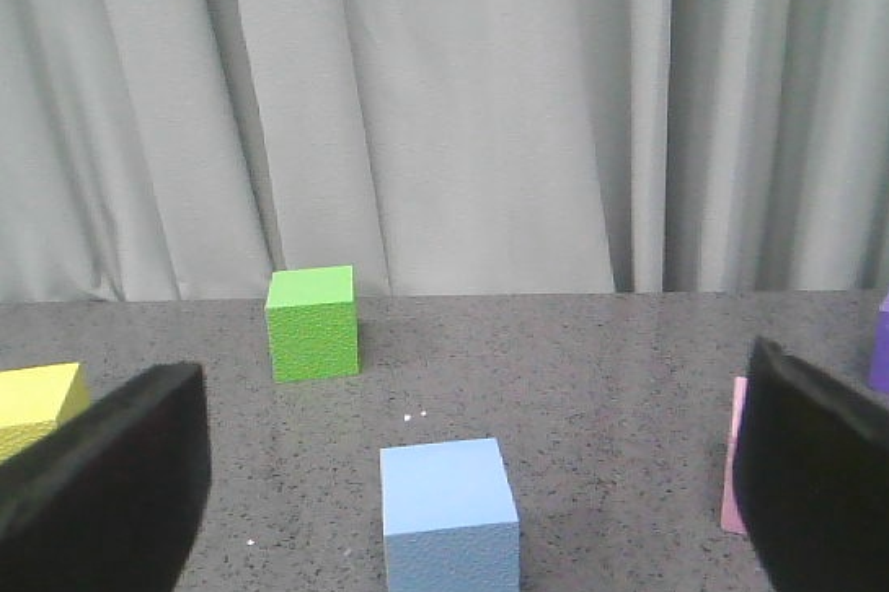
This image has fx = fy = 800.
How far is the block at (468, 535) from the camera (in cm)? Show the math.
Actual span ≈ 5.9 cm
Endpoints: (384, 541), (517, 532)
Span in the image = √((517 - 384)² + (541 - 532)²) = 133 px
Depth = focal length × actual span / span in the image = 800 × 5.9 / 133 = 35.5 cm
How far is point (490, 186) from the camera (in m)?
0.671
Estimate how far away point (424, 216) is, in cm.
68.9
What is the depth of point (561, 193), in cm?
66.3
